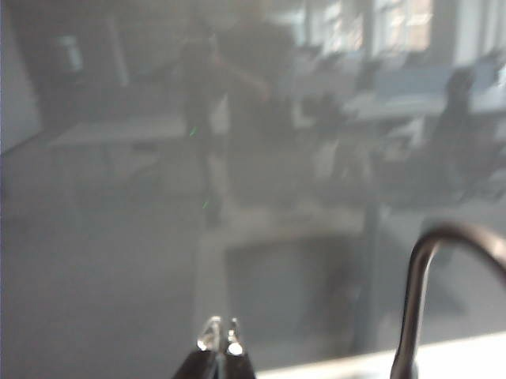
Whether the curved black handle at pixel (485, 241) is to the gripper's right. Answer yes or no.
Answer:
Yes.
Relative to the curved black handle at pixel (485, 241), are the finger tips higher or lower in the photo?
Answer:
Lower.
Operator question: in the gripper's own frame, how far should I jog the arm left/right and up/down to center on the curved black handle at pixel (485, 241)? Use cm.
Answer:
right: 21.0; down: 11.7
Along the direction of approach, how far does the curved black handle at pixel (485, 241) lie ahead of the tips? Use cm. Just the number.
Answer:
19.8
